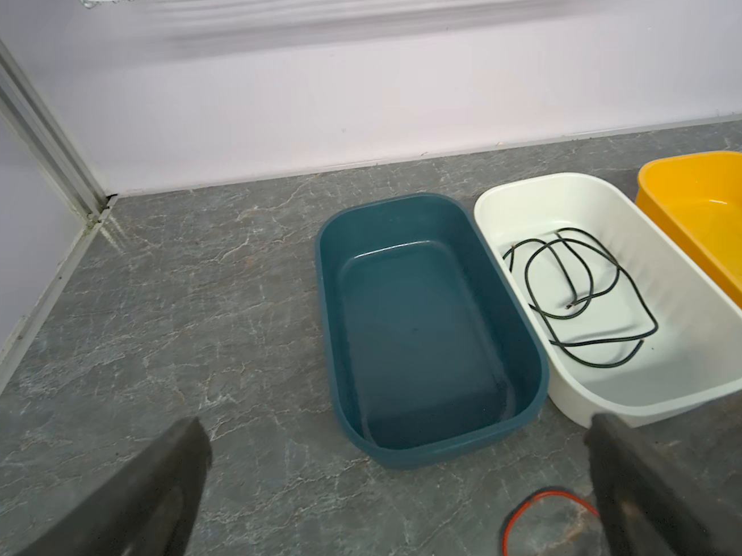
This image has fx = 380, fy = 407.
Input: Do you know how far the fingertips are from the white bin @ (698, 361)?
Output: roughly 14.3 inches
Input: For alignment with the blue tub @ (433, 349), would you move the gripper left or right?
Output: right
Input: How far ahead, along the approach direction, is the blue tub from the gripper fingers?
Output: roughly 8.5 inches
